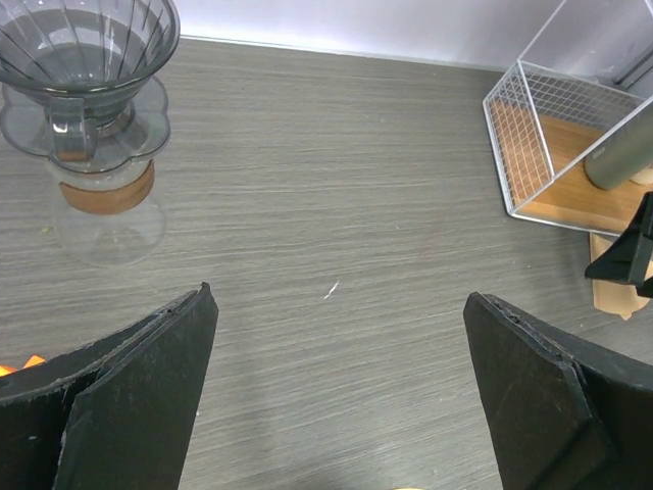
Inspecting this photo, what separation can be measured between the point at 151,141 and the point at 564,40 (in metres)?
0.699

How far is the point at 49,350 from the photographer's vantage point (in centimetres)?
34.0

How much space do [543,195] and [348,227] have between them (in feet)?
0.933

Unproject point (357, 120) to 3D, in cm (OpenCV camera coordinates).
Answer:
(3.9, -15.3, 54.4)

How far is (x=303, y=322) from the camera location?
407 millimetres

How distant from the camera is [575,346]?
0.090 meters

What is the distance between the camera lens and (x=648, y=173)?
61.5cm

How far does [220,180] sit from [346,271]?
0.156 metres

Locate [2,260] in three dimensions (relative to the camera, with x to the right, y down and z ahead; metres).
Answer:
(-0.254, 0.012, 0.359)

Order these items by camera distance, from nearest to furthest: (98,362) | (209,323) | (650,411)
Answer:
(650,411), (98,362), (209,323)

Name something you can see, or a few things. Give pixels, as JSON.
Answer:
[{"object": "glass dripper", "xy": [52, 41]}]

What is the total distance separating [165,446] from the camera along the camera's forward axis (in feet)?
0.356

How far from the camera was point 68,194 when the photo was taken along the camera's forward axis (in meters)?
0.298

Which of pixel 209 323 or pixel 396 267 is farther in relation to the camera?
pixel 396 267

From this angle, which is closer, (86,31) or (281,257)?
(86,31)

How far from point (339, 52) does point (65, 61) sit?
412mm

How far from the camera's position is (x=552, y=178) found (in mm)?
477

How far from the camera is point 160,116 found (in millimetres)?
293
